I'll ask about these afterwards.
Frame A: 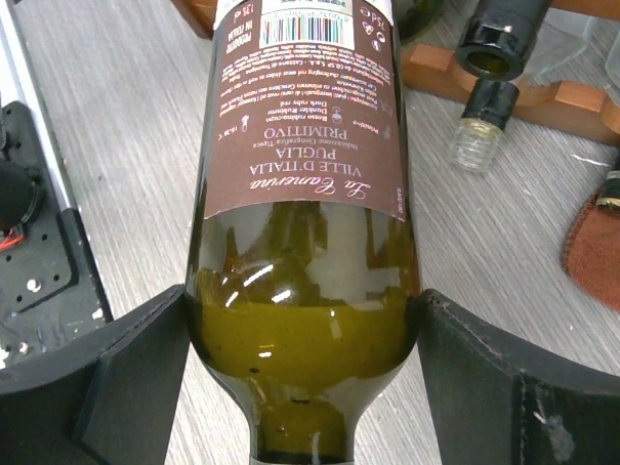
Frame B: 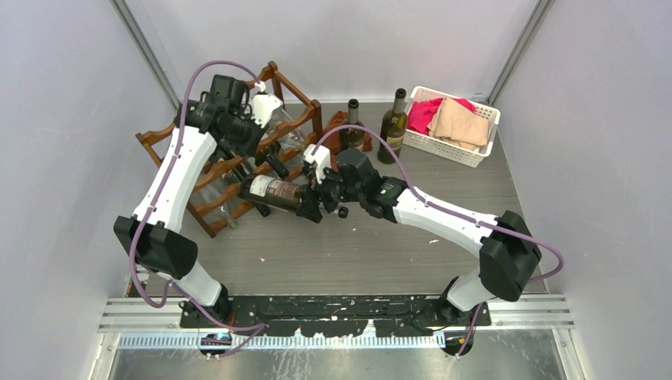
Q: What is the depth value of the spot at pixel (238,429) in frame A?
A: 31.9 cm
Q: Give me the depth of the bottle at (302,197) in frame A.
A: 11.4 cm
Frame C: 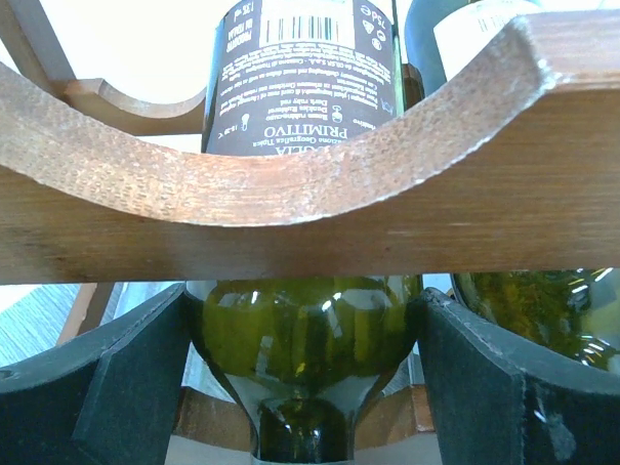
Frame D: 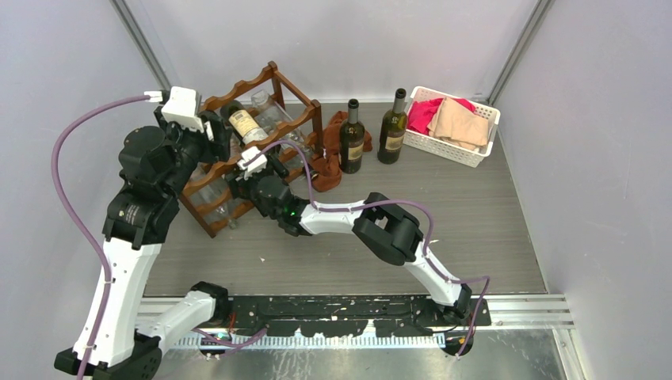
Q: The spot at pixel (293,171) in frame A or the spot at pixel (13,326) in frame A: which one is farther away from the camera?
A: the spot at pixel (13,326) in frame A
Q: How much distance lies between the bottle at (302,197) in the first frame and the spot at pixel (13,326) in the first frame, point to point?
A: 38.0 cm
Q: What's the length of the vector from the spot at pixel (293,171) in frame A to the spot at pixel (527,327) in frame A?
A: 23.8 cm
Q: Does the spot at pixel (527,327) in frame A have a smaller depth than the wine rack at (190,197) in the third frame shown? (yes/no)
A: no
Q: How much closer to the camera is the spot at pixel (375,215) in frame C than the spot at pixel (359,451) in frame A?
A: 23.4 cm
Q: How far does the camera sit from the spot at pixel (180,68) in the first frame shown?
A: 40.2 cm
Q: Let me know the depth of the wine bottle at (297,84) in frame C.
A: 12.8 cm
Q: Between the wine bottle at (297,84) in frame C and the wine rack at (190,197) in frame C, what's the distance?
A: 7.3 cm
